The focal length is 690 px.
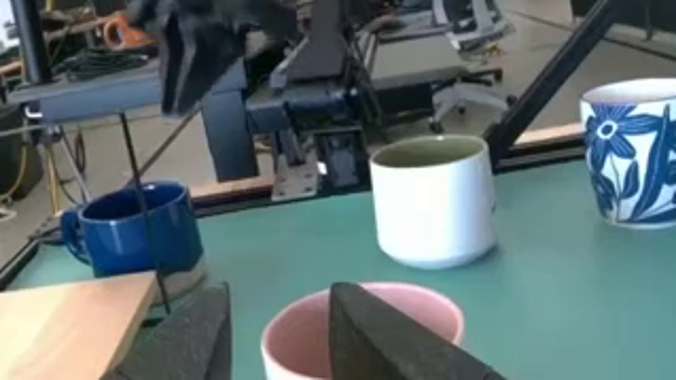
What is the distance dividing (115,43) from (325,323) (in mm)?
1097

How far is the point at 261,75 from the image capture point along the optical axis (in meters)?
1.193

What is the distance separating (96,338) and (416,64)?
3.196 feet

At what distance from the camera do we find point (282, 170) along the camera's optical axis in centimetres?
87.8

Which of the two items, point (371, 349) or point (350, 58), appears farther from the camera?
point (350, 58)

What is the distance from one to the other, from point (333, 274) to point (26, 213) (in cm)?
397.0

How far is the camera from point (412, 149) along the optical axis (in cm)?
62.6

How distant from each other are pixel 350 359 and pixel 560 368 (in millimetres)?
369

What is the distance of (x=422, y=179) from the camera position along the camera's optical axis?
56.3 centimetres

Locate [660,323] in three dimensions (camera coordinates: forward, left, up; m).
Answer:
(0.465, -0.196, -0.083)

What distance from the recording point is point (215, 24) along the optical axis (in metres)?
0.543

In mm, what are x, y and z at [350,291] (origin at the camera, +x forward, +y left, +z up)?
(105, -1, -15)

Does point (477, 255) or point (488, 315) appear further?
point (477, 255)

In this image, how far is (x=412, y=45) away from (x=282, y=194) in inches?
33.90

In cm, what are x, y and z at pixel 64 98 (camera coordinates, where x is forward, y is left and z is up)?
(118.3, 49.5, 16.6)

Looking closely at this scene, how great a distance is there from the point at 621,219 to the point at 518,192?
0.400 ft

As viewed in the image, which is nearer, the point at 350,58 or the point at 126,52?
the point at 350,58

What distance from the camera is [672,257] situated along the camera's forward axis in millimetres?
544

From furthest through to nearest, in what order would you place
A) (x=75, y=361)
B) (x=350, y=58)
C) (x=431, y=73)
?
(x=431, y=73) → (x=350, y=58) → (x=75, y=361)

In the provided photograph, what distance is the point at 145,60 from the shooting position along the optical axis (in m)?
1.266

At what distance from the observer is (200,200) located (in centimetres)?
82.9

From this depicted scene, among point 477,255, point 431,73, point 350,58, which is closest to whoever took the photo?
point 477,255

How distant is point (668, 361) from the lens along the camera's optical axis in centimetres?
42.8
